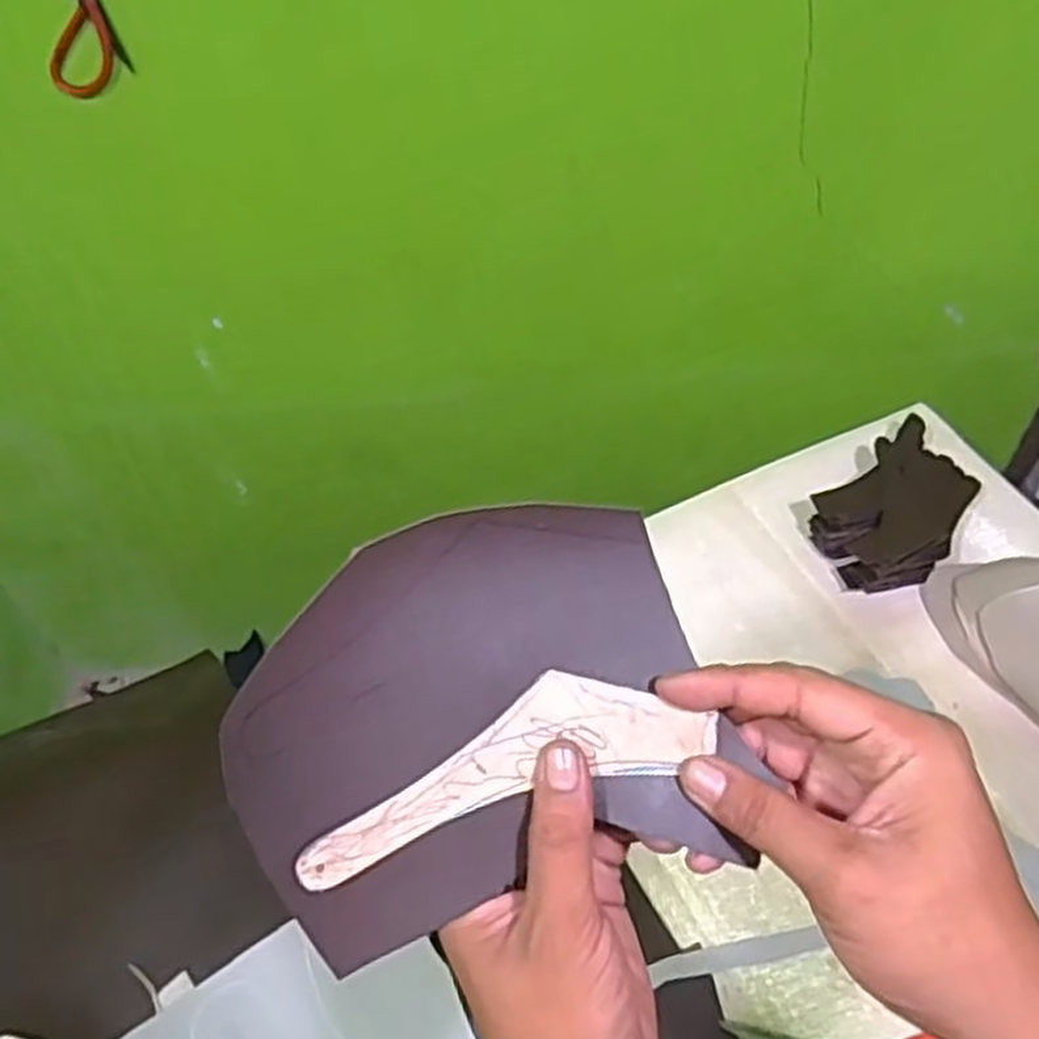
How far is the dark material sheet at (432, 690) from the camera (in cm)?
33.3
